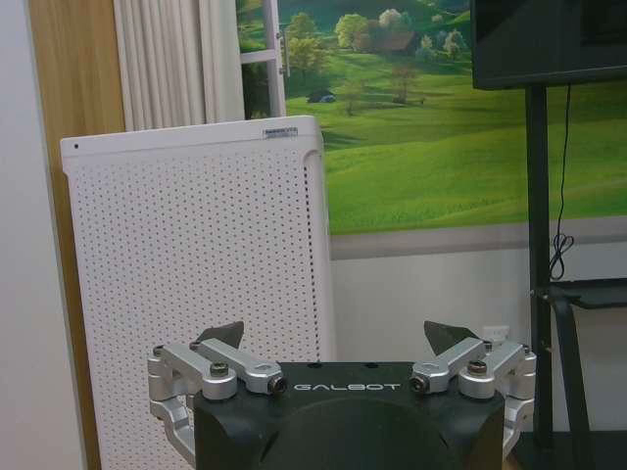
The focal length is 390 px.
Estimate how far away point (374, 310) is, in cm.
133.4
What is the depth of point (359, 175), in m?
1.293
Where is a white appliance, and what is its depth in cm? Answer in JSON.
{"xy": [195, 284], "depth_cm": 83.4}
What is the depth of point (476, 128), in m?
1.239
